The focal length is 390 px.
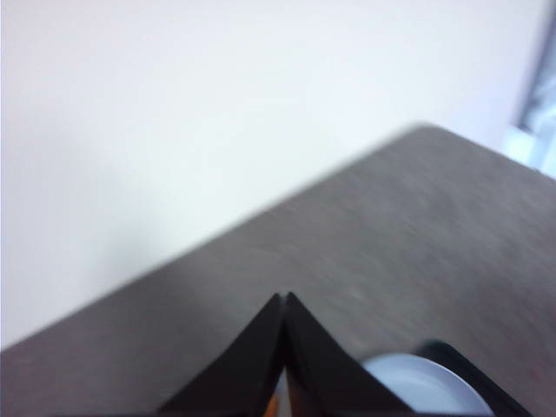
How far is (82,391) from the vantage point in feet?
1.876

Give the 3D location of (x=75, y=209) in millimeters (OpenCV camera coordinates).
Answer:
(-310, 1, 588)

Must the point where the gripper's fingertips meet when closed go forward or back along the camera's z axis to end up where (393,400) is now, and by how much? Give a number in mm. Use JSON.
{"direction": "back", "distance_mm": 54}

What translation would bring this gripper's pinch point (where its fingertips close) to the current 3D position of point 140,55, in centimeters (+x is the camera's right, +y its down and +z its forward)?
(-19.6, -23.7, 41.2)

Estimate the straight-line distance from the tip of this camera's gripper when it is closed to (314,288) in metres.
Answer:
0.581

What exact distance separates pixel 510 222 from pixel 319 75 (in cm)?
48.0

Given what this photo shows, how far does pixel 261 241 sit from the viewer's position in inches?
30.84

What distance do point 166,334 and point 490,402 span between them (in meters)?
0.482

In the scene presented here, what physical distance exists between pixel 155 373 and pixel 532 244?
70.0 cm

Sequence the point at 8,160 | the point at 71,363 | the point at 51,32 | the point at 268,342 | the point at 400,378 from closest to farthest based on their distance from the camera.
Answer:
the point at 268,342 → the point at 51,32 → the point at 8,160 → the point at 400,378 → the point at 71,363

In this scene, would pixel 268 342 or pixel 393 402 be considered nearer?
pixel 393 402

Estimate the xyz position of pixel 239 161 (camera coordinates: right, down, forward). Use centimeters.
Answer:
(-8.6, -9.1, 74.7)

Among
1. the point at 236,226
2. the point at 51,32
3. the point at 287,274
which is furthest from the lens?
the point at 236,226

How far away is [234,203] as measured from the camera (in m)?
0.796

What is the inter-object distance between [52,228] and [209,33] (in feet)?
1.206

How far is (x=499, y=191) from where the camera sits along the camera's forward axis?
0.866 m

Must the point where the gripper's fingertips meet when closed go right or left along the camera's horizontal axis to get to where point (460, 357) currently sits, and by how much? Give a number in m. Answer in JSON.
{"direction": "right", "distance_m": 0.259}

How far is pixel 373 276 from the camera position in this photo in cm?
70.7

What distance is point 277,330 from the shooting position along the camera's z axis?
99 millimetres

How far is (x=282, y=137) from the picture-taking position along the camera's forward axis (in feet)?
2.588

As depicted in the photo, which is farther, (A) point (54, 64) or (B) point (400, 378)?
(B) point (400, 378)

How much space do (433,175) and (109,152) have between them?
0.692 meters

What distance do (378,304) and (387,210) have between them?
240 mm

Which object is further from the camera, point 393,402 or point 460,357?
point 460,357

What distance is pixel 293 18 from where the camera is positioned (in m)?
0.659

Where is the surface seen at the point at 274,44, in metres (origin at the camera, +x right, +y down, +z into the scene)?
(-0.018, -0.274, 0.660)

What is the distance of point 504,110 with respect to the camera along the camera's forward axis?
1379 mm
